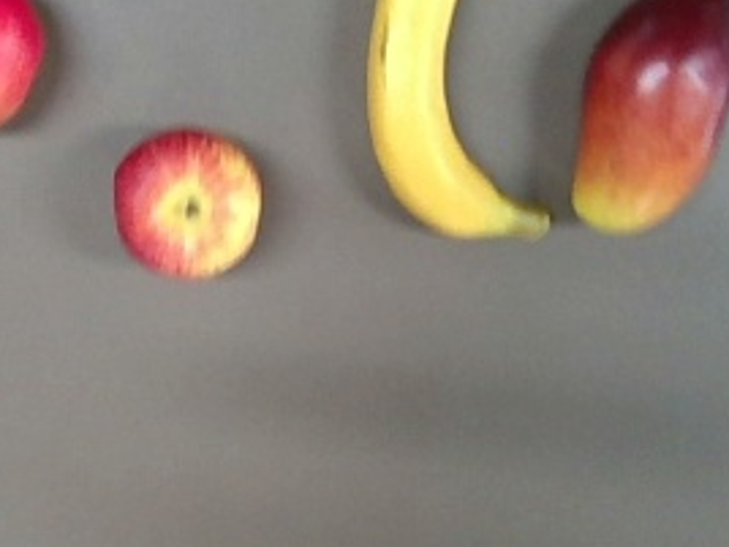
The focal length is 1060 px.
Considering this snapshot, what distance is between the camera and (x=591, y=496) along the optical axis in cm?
60.9

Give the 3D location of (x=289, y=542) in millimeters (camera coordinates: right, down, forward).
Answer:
(-43, 153, 593)

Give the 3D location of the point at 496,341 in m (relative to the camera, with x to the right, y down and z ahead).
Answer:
(0.069, 0.037, 0.586)

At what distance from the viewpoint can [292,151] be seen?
0.55 m

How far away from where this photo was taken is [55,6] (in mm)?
523

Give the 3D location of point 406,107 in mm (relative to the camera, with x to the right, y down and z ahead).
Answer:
(18, -79, 517)

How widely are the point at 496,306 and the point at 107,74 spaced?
9.40 inches

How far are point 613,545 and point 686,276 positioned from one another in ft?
0.51

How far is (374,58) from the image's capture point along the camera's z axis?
1.710ft

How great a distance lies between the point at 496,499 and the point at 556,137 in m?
0.20

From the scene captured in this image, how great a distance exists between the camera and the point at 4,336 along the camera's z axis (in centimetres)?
55.0

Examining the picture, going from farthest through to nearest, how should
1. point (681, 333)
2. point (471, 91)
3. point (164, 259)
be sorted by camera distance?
point (681, 333) → point (471, 91) → point (164, 259)

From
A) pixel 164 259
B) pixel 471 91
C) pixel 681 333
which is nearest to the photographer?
pixel 164 259

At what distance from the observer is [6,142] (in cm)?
53.2

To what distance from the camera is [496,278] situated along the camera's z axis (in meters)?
0.58

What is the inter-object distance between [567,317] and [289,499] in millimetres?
180

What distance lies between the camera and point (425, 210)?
0.54m

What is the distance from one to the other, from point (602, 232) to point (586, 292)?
0.107 feet

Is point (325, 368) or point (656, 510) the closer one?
point (325, 368)

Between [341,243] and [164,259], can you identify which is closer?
[164,259]

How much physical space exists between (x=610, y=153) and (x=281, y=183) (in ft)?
0.53

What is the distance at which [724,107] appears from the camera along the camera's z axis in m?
0.53

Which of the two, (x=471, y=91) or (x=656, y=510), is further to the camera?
(x=656, y=510)
